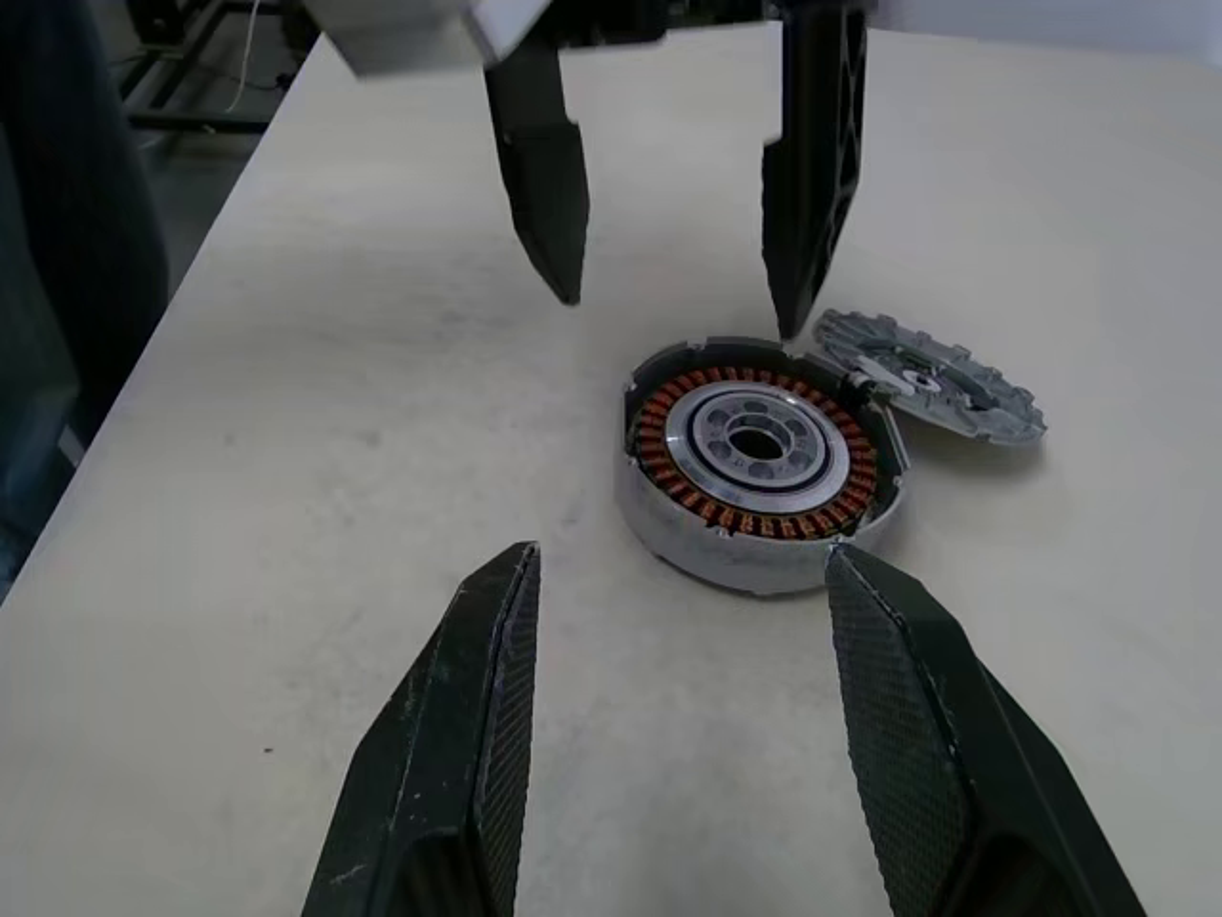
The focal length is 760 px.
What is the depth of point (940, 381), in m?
0.26
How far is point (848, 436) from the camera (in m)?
0.23
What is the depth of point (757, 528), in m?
0.20
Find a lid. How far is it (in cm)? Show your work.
Position in the image: (936, 375)
Edges: (815, 330), (1047, 428)
Span in the image = sqrt((1047 - 815)^2 + (428 - 330)^2) = 252 px
Physical span ≈ 8.3 cm
Depth = focal length * physical span / span in the image = 760 * 8.3 / 252 = 25.0 cm
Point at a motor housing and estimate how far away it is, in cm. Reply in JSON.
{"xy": [766, 469], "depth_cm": 21.9}
